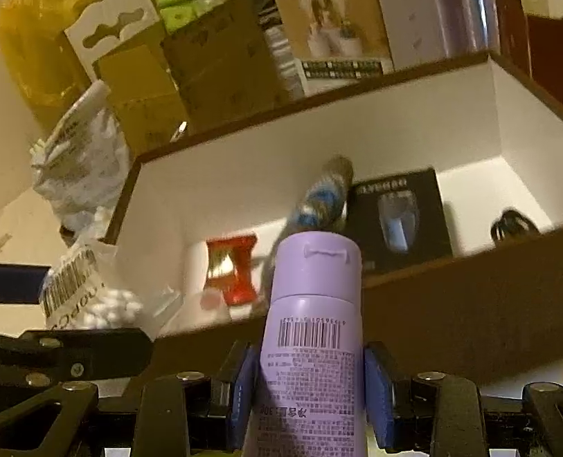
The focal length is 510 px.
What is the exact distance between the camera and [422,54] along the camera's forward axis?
582 millimetres

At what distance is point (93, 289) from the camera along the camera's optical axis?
19.8cm

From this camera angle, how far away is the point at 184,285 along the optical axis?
0.489 m

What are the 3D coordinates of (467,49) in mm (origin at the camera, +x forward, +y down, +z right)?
(1396, -530, 544)

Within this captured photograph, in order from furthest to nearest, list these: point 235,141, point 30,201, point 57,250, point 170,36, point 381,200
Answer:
point 30,201
point 57,250
point 170,36
point 235,141
point 381,200

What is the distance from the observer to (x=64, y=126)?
3.662ft

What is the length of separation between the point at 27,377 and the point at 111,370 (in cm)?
4.5

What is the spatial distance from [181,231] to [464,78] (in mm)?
313

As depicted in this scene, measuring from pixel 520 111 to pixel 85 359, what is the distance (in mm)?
384

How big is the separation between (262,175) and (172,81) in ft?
2.490

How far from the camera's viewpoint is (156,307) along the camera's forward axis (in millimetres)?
196

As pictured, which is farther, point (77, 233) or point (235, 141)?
point (77, 233)

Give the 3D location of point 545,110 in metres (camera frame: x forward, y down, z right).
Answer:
(0.346, -0.089, 0.197)

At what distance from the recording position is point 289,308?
0.139 metres

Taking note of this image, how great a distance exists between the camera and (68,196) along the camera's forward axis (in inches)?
45.67

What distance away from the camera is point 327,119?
18.01 inches

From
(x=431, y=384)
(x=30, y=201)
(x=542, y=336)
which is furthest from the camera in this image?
(x=30, y=201)

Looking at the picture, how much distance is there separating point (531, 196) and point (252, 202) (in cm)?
26.4

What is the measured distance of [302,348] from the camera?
0.131 metres

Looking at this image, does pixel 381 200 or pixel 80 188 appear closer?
pixel 381 200

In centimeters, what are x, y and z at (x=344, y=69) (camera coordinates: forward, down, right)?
(57.4, -18.3, 7.1)

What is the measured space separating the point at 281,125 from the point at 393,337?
0.249 m

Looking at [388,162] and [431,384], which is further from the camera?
[388,162]
